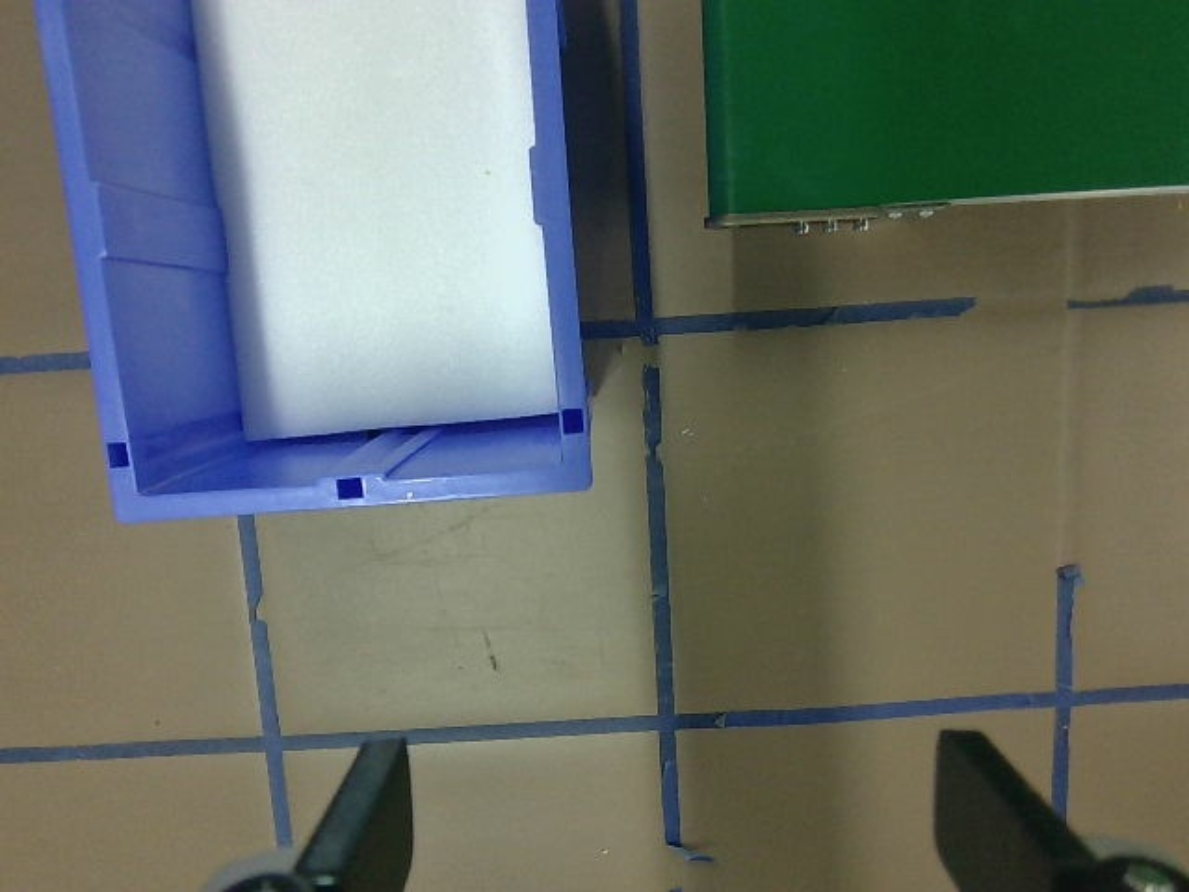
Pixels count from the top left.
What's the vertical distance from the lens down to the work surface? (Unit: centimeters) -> It's 48.8 cm up.
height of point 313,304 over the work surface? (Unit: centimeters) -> Its height is 3.7 cm.
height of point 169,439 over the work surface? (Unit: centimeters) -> It's 11.0 cm up.
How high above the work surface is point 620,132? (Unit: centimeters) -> It's 0.0 cm up.
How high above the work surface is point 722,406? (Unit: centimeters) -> Its height is 0.0 cm.
